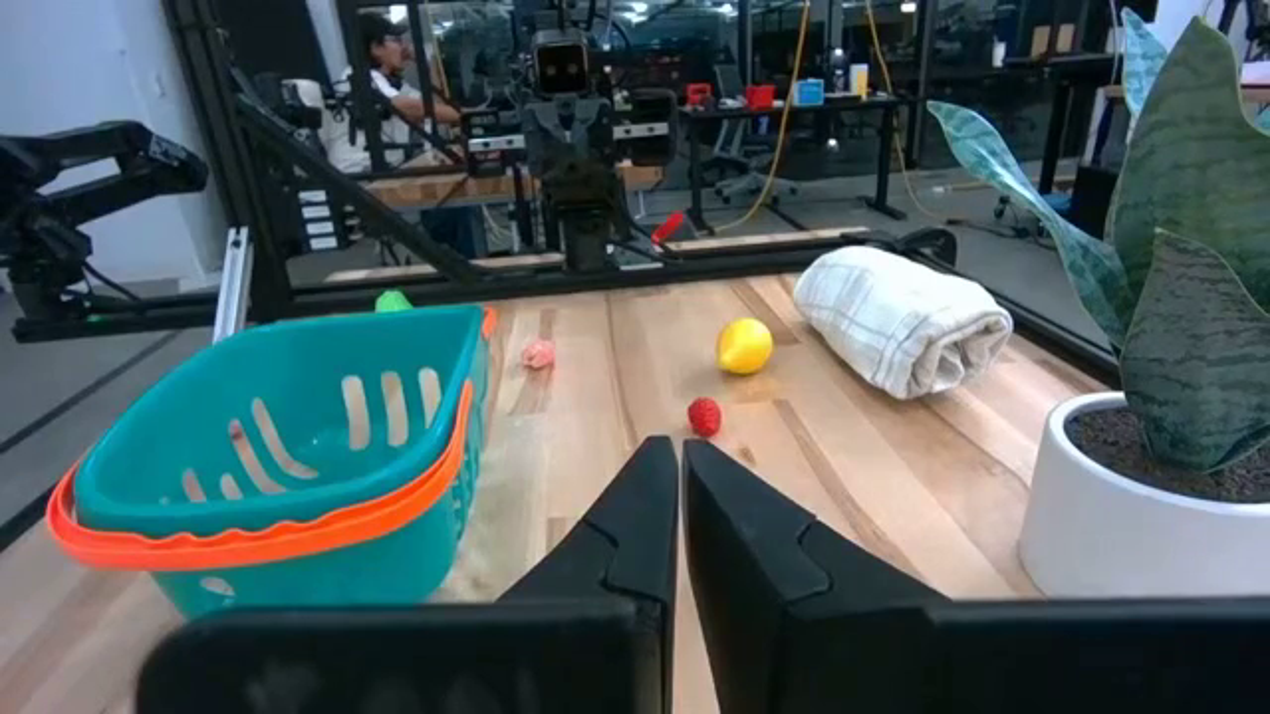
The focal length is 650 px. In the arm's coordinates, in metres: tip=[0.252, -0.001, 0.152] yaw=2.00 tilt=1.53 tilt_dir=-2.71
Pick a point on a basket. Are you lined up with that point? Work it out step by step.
Basket: pixel (298, 423)
Going straight down, the gripper lands: below the picture
Error right in the picture ≈ -0.248 m
Error up in the picture ≈ 0.288 m
Picture right, in the arm's axes = (cos(yaw), sin(yaw)) = (cos(2.00), sin(2.00)) = (-0.416, 0.909)
Picture up, in the arm's axes = (-sin(yaw), cos(yaw)) = (-0.909, -0.416)
Move = error right × picture right + error up × picture up = -0.248 × (-0.416, 0.909) + 0.288 × (-0.909, -0.416) = (-0.159, -0.345) m
Target = tip + move = (0.252, -0.001) + (-0.159, -0.345) = (0.093, -0.346) m
Length of the move = √((-0.159)² + (-0.345)²) = 0.380 m
Lined up (within 0.02 m)? 0.380 ≥ 0.02, so no
